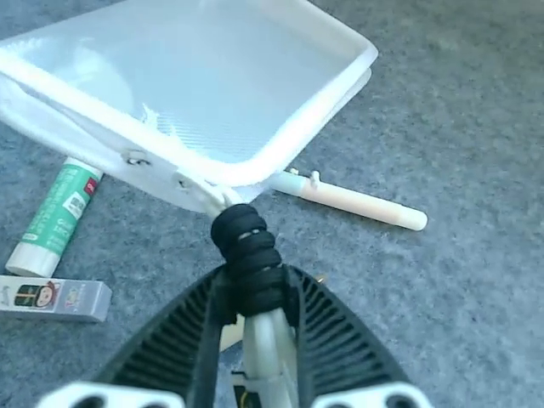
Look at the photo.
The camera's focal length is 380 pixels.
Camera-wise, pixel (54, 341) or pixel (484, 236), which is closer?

pixel (54, 341)

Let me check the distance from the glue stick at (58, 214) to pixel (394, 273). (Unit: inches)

7.0 inches

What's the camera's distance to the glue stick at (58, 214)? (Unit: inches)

7.9 inches

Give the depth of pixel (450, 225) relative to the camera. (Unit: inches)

8.7 inches

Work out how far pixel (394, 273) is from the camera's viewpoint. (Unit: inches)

8.0 inches

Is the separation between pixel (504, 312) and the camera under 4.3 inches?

no

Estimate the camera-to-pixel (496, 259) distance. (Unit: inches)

8.4 inches

